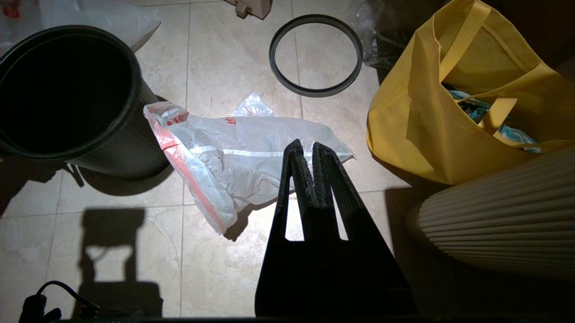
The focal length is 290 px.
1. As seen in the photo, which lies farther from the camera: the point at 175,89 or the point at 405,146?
the point at 175,89
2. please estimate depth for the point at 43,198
70.0 centimeters
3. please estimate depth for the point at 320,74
78.4 centimeters
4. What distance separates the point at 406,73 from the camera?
54.1 centimeters
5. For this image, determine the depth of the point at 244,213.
68.7 centimeters
